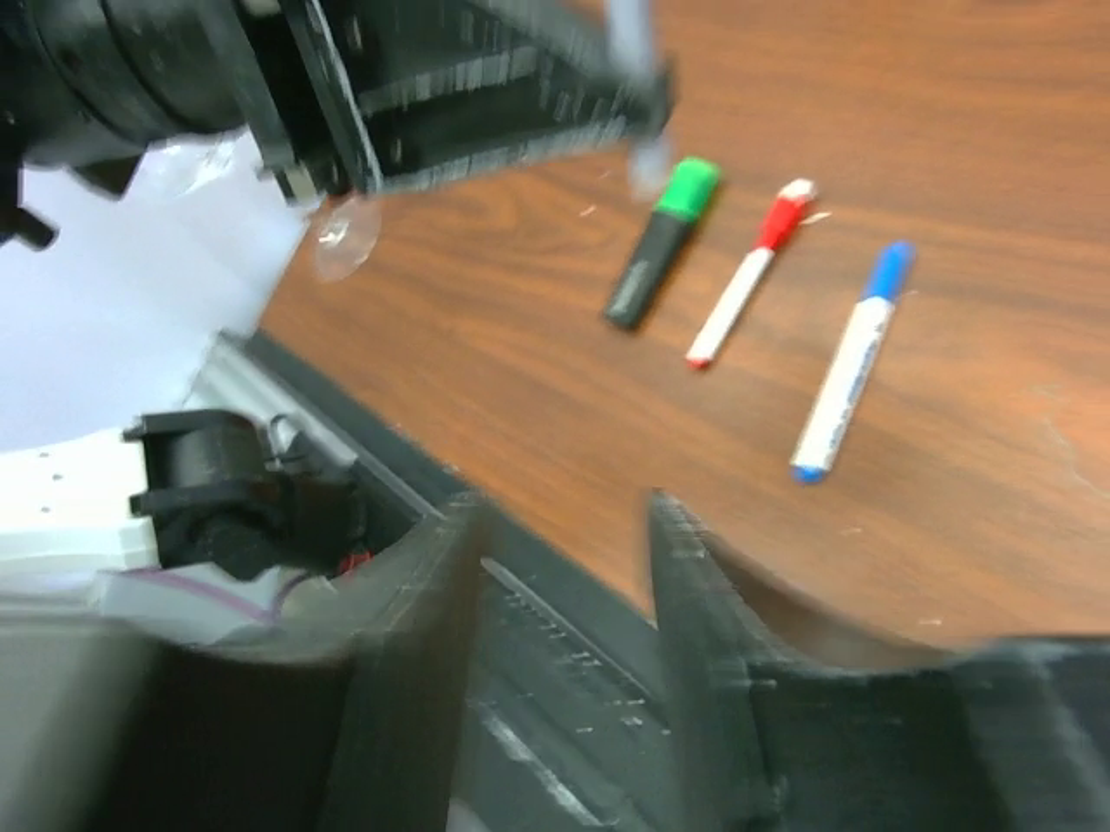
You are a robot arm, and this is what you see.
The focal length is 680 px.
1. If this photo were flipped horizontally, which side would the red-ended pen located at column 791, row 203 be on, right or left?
left
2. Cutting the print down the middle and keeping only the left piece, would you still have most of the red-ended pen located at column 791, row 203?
no
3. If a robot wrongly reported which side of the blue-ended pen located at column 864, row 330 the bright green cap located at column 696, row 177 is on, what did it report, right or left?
right
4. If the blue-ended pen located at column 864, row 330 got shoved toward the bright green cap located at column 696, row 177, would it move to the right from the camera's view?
no
